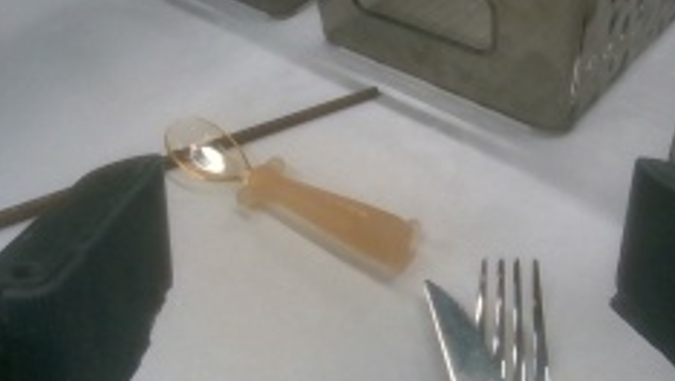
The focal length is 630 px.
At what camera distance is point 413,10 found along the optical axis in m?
0.299

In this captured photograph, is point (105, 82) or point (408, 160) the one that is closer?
point (408, 160)

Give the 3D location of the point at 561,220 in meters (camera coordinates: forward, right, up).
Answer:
(0.242, 0.086, -0.011)

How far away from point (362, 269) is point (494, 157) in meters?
0.080

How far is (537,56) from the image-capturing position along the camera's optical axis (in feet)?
0.818

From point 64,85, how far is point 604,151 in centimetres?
29.3

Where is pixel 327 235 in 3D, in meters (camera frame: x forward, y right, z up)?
(0.254, -0.004, -0.018)

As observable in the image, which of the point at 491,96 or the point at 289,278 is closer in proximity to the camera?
the point at 289,278

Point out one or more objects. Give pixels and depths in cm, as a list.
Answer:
- amber plastic spoon (318, 206): 25.5 cm
- metal fork (512, 344): 21.0 cm

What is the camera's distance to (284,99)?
1.054 ft

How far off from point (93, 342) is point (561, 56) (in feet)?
0.713

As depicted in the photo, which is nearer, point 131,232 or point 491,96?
point 131,232

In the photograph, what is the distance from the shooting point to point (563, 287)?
22.2 centimetres

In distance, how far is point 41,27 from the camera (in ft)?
1.362

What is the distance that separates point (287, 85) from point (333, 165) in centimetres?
7.1

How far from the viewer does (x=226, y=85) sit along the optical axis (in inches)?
13.32

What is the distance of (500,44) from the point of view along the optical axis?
258mm

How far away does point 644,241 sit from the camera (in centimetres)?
9.2
